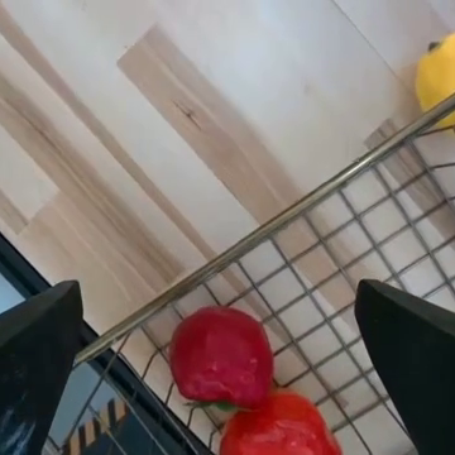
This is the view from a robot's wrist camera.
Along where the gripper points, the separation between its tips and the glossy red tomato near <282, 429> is 9 centimetres.
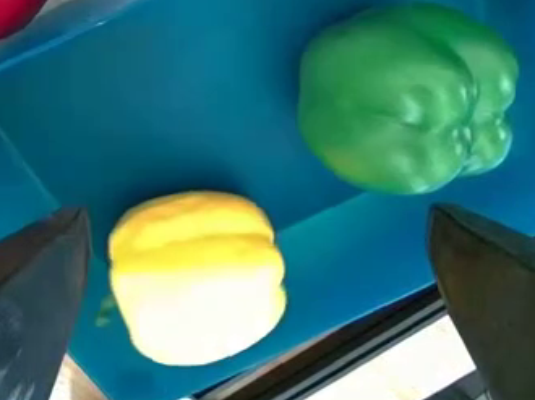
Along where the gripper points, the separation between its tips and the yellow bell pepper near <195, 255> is 10 centimetres.
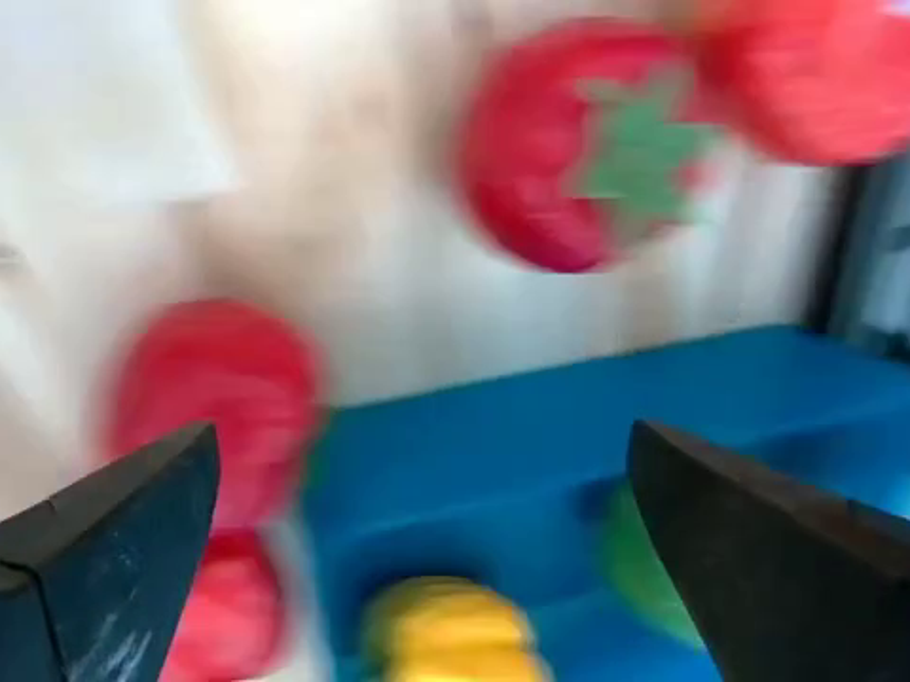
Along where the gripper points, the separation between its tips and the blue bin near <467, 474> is 8 centimetres.
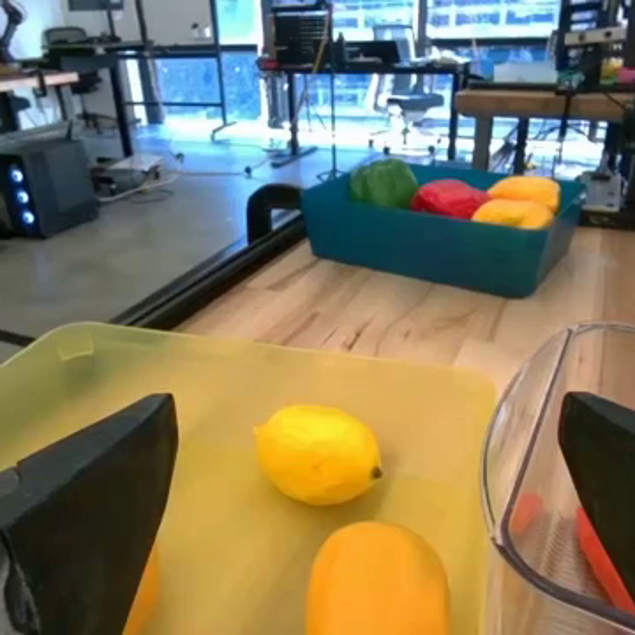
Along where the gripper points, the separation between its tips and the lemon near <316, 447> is 14 centimetres.
